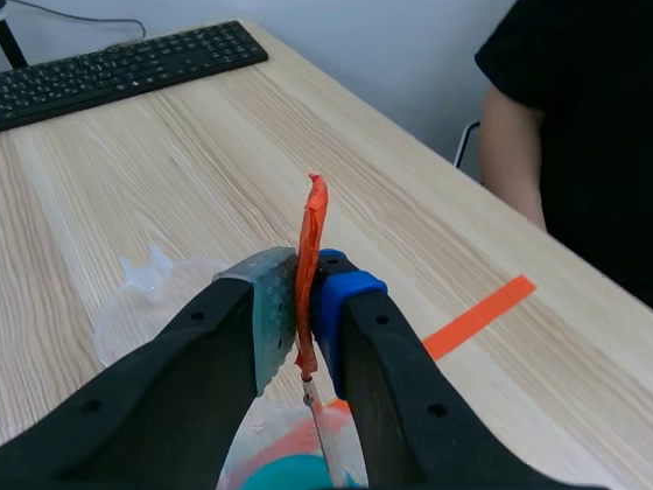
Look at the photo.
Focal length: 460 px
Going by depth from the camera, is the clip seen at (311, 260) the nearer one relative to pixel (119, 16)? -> Yes.
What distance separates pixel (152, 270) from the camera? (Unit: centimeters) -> Roughly 42.1 centimeters from the viewpoint.
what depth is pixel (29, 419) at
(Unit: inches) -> 12.9 inches, roughly.
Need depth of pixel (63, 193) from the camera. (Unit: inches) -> Maybe 19.3 inches.
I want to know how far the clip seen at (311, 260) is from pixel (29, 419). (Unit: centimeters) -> That's roughly 32.0 centimeters.
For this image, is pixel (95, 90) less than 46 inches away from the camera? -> Yes.
